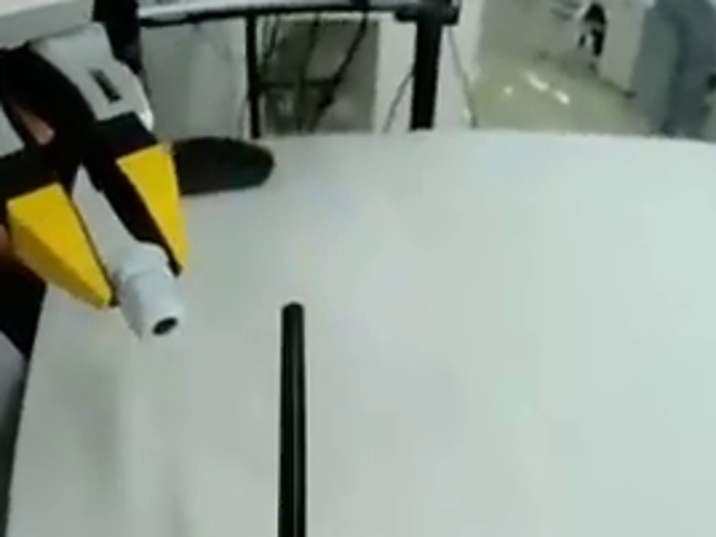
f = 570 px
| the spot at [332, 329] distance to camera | 33 cm. |
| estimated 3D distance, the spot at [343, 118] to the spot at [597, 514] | 210 cm. |
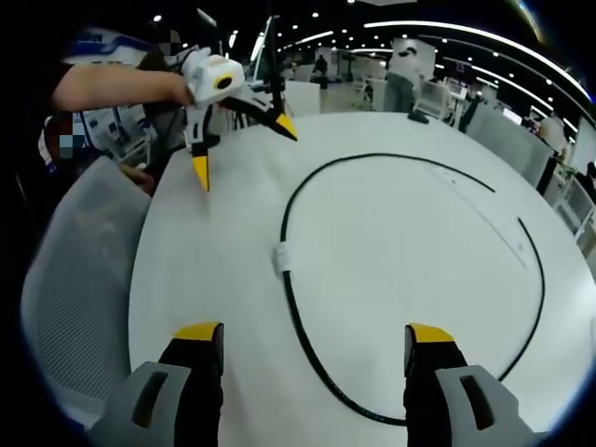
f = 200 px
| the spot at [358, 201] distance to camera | 28 cm. |
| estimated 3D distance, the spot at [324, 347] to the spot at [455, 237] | 23 cm. |
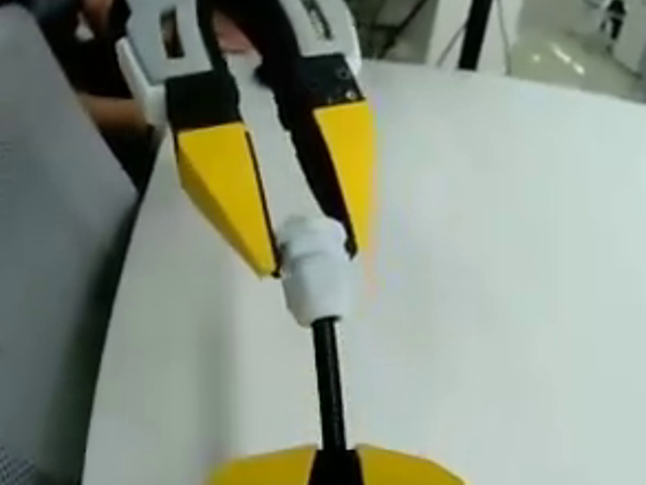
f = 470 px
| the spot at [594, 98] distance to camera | 59 cm. |
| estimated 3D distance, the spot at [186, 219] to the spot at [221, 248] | 4 cm. |
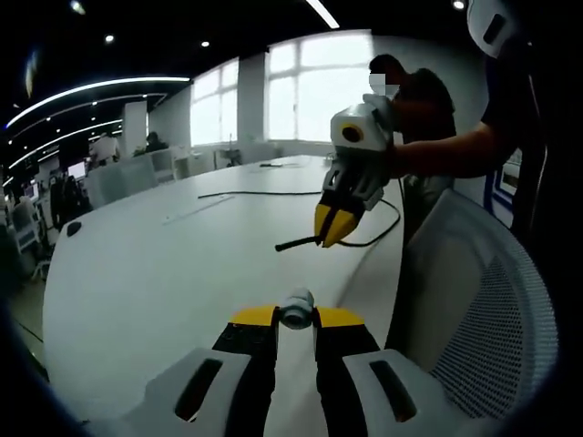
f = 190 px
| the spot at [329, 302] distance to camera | 25 cm. |
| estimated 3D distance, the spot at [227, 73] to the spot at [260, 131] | 167 cm. |
